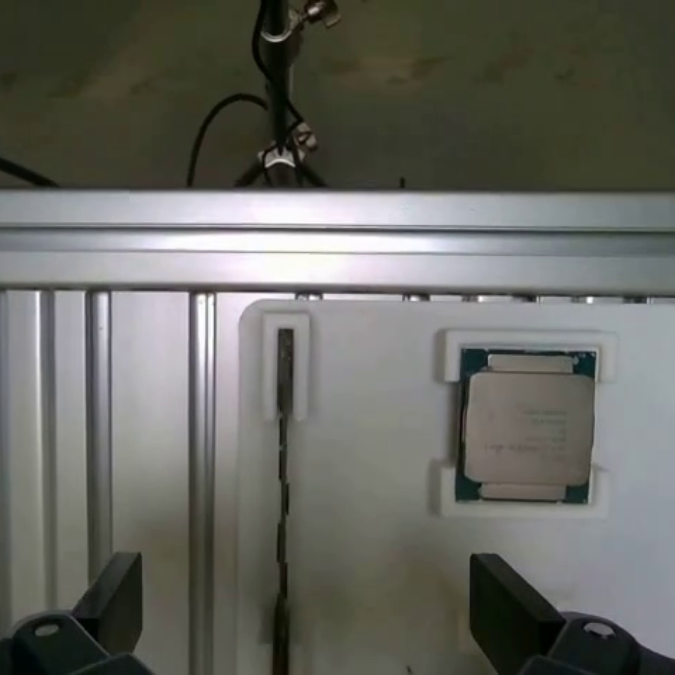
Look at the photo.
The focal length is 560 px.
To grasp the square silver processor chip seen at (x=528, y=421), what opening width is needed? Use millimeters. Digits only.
42
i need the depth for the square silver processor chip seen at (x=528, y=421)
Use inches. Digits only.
7.3
